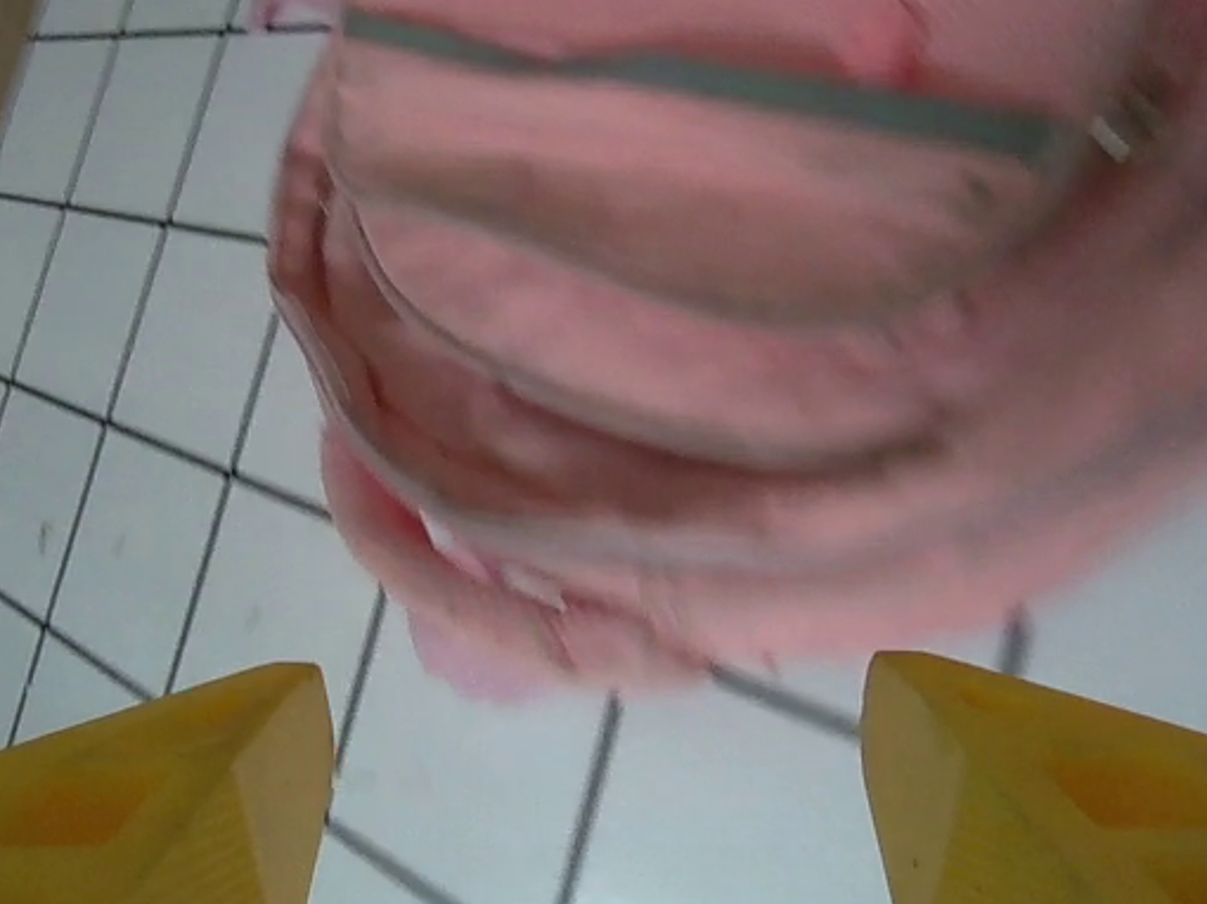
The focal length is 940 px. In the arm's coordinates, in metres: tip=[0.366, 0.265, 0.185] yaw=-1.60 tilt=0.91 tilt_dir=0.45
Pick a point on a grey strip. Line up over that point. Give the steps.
Grey strip: pixel (1021, 133)
Where the gripper would land: (947, 674)
Offset right in the image ≈ 0.043 m
Offset up in the image ≈ 0.097 m
Image right, in the arm's axes = (cos(yaw), sin(yaw)) = (cos(-1.60), sin(-1.60)) = (-0.029, -1.000)
Image up, in the arm's axes = (-sin(yaw), cos(yaw)) = (1.000, -0.029)
Move = offset right · image right + offset up · image up = 0.043 · (-0.029, -1.000) + 0.097 · (1.000, -0.029) = (0.096, -0.046) m
New position = tip + move = (0.366, 0.265) + (0.096, -0.046) = (0.462, 0.219) m
Length of the move = √(0.096² + (-0.046)²) = 0.106 m
Lined up already (within 0.02 m)? 0.106 ≥ 0.02, so no
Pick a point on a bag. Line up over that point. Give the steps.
Bag: pixel (803, 192)
Where the gripper would land: (947, 674)
Offset right in the image ≈ 0.001 m
Offset up in the image ≈ 0.098 m
Image right, in the arm's axes = (cos(yaw), sin(yaw)) = (cos(-1.60), sin(-1.60)) = (-0.029, -1.000)
Image up, in the arm's axes = (-sin(yaw), cos(yaw)) = (1.000, -0.029)
Move = offset right · image right + offset up · image up = 0.001 · (-0.029, -1.000) + 0.098 · (1.000, -0.029) = (0.098, -0.004) m
New position = tip + move = (0.366, 0.265) + (0.098, -0.004) = (0.464, 0.261) m
Length of the move = √(0.098² + (-0.004)²) = 0.098 m
Lined up already (within 0.02 m)? 0.098 ≥ 0.02, so no
